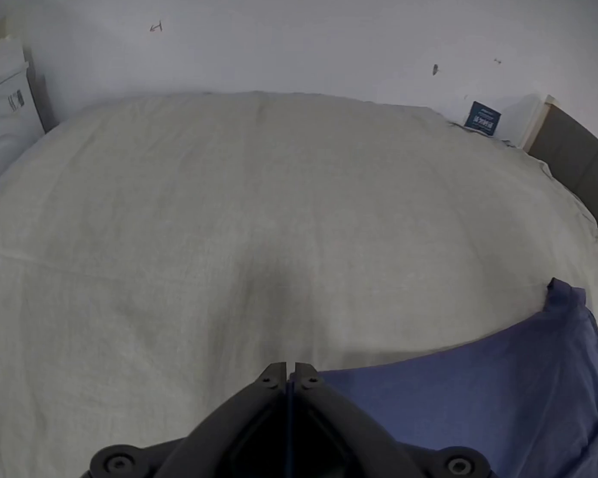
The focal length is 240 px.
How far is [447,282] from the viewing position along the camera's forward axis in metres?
0.25

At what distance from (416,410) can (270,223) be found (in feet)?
0.78

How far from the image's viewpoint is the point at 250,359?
17.6 cm

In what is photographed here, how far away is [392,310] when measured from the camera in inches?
8.57

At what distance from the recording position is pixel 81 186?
0.30 m

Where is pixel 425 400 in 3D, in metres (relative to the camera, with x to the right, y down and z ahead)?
(0.109, 0.133, 0.157)

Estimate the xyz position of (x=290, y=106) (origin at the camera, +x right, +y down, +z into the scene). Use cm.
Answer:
(-1.9, -34.4, 57.3)

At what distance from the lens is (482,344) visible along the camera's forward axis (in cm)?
19.4

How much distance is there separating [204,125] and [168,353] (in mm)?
453

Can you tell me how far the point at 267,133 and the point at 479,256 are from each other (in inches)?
16.21

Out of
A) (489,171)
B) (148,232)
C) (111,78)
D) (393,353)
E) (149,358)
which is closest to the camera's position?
(149,358)

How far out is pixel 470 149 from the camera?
55.5 cm

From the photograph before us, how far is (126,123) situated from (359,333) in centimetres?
68.6

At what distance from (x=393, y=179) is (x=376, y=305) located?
0.23 metres

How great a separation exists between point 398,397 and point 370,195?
256 millimetres

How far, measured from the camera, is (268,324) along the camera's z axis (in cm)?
19.8

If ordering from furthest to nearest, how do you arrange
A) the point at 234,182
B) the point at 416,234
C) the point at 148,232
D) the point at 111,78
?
the point at 111,78
the point at 234,182
the point at 416,234
the point at 148,232

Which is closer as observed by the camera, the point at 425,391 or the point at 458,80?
the point at 425,391

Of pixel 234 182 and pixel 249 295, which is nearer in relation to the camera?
pixel 249 295

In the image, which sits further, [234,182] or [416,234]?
[234,182]

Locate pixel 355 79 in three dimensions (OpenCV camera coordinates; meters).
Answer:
(0.200, -0.562, 0.727)

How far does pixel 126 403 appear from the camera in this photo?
134 mm

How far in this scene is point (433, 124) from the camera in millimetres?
649
